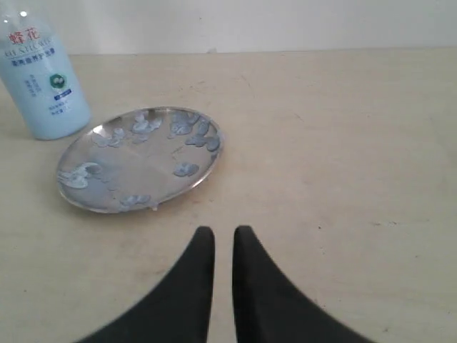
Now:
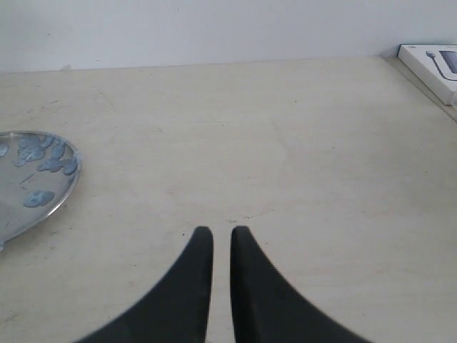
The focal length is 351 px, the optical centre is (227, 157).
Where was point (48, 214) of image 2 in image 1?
[194, 185]
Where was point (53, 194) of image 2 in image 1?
[197, 167]
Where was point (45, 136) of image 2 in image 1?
[193, 114]
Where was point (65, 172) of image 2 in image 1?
[208, 148]
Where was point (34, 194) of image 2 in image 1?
[182, 164]
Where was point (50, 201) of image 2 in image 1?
[195, 173]
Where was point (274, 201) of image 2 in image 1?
[428, 210]
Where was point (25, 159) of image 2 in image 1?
[175, 133]
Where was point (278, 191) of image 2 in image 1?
[433, 199]
